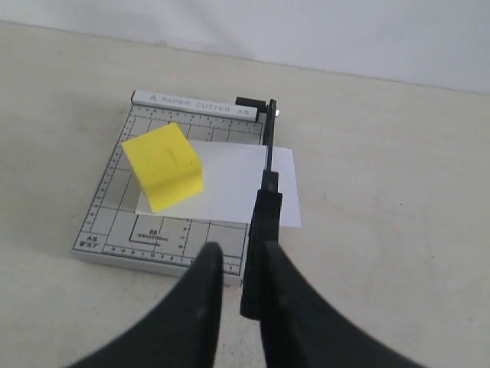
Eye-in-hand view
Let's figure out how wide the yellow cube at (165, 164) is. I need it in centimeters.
6.2 centimeters
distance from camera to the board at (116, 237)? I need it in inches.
15.5 inches
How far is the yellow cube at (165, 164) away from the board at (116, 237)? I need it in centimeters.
9.5 centimeters
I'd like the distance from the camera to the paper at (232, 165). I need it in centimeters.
44.9 centimeters
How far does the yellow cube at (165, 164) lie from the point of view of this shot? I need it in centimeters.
37.6 centimeters
